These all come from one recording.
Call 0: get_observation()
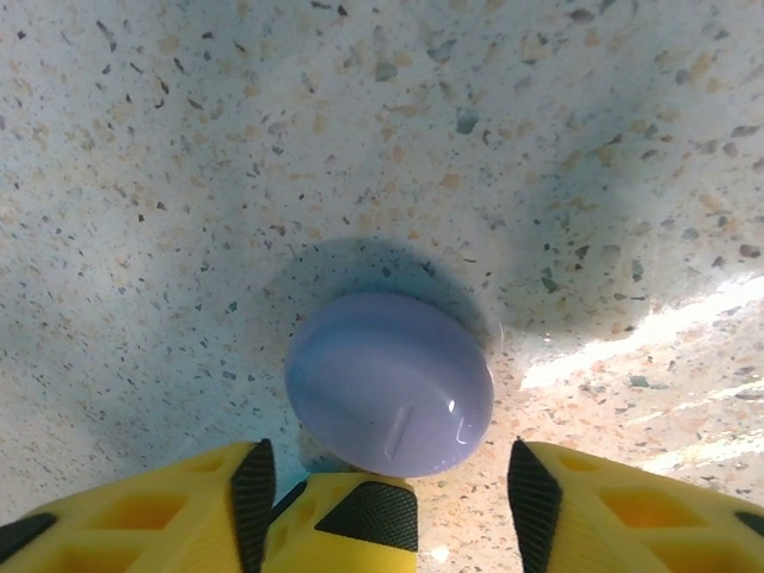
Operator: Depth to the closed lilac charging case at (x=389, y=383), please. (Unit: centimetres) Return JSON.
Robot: {"value_cm": 9.6}
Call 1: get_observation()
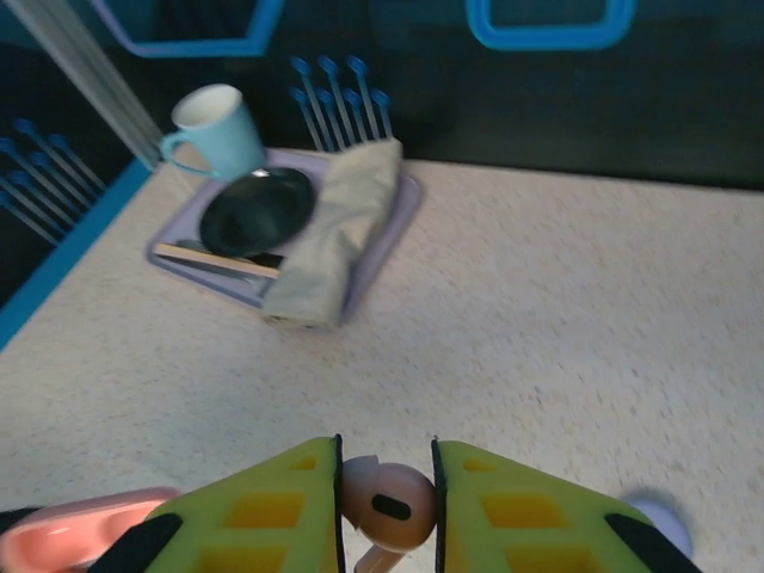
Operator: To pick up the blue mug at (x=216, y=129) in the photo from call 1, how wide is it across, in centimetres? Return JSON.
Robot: {"value_cm": 11.8}
